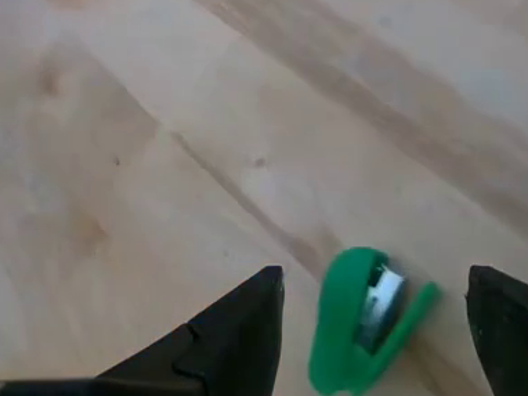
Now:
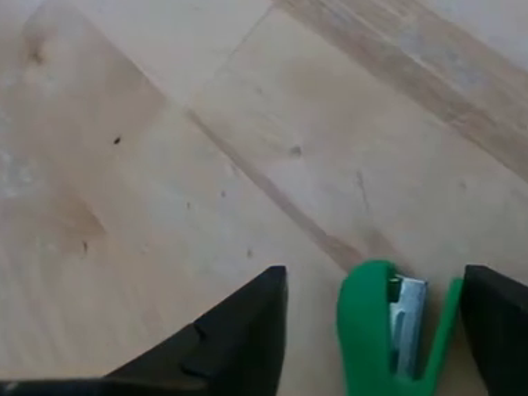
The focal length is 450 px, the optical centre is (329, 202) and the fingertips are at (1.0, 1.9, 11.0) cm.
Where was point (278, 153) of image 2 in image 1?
[246, 165]
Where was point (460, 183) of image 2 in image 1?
[396, 186]
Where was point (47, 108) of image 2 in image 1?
[60, 135]
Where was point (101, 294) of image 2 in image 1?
[107, 294]
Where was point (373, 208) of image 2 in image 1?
[325, 210]
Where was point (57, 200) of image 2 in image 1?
[70, 215]
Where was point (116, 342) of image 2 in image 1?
[120, 333]
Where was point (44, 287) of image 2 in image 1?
[61, 289]
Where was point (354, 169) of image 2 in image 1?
[308, 177]
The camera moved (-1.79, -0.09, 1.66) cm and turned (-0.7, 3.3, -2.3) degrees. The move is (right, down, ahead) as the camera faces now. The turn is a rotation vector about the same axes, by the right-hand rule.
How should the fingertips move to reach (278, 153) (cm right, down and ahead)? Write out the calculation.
Match in image 1: (246, 165)
Lens distortion: small
Corrected for the turn = (246, 165) rotated by (0.7, -3.3, 2.3) degrees = (220, 155)
Disparity in x = 220 - 278 = -58 px
Pixels from centre = 220 - 329 = -109 px
Depth = (focal length * move right - pixels from centre * move ahead) / disparity = (450 * (-1.79) - (-109) * 1.66) / (-58) = (-805.5 - (-180.94)) / (-58) = -624.56 / (-58) = 10.8 cm
Right of the camera = (x - centre x) * depth / focal length = (278 - 329) * 10.8 / 450 = -1.2 cm
Down from the camera = (y - centre y) * depth / focal length = (153 - 202) * 10.8 / 450 = -1.2 cm
Offset = (right, down, depth) - fingertips = (-1.2, -1.2, 10.8) - (1.0, 1.9, 11.0) = (-2.2, -3.1, -0.2) cm
Between the fingers? no
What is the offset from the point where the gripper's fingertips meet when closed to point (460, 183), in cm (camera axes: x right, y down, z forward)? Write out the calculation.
Match in image 1: (396, 186)
Lens distortion: small
Corrected for the turn = (396, 186) rotated by (0.7, -3.3, 2.3) degrees = (370, 183)
Disparity in x = 370 - 460 = -90 px
Pixels from centre = 370 - 329 = 41 px
Depth = (focal length * move right - pixels from centre * move ahead) / disparity = (450 * (-1.79) - 41 * 1.66) / (-90) = (-805.5 - 68.06) / (-90) = -873.56 / (-90) = 9.7 cm
Right of the camera = (x - centre x) * depth / focal length = (460 - 329) * 9.7 / 450 = 2.8 cm
Down from the camera = (y - centre y) * depth / focal length = (183 - 202) * 9.7 / 450 = -0.4 cm
Offset = (right, down, depth) - fingertips = (2.8, -0.4, 9.7) - (1.0, 1.9, 11.0) = (1.8, -2.3, -1.3) cm
Between the fingers? no
